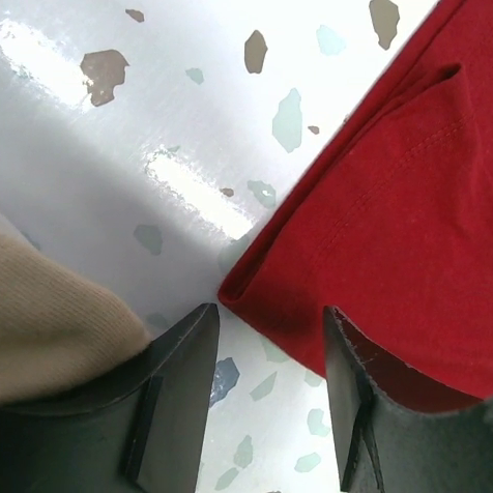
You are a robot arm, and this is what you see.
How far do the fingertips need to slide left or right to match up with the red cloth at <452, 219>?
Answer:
right by 88 mm
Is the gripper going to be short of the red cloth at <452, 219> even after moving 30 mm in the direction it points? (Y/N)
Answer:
Y
